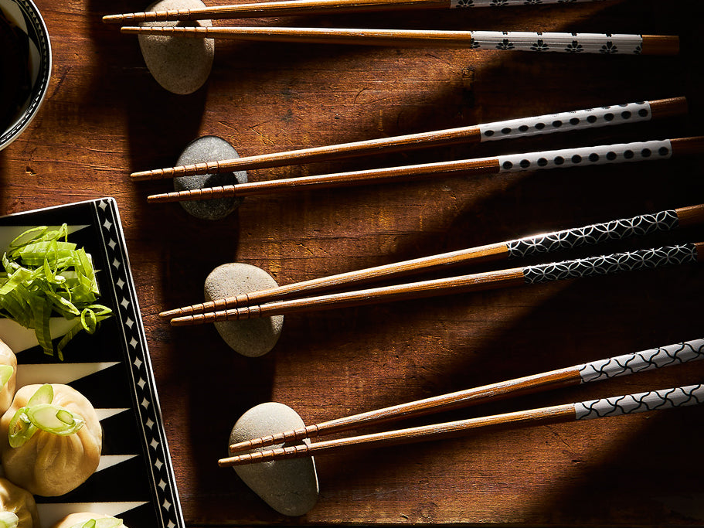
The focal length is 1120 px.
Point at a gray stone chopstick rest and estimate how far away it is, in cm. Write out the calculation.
Position in the image: (277, 474)
Edges: (254, 407), (298, 516)
Size in pixels = sqrt((298 - 254)^2 + (516 - 407)^2) = 118 px
Actual size ≈ 4.7 cm
Depth = focal length * actual size / size in pixels = 1120 * 4.7 / 118 = 44.6 cm
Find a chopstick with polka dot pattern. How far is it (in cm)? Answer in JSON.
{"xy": [460, 168], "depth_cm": 44.9}
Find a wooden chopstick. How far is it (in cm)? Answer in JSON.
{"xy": [535, 415], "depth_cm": 44.2}
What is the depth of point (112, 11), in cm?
47.1
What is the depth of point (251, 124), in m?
0.469
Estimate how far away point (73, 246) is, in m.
0.439
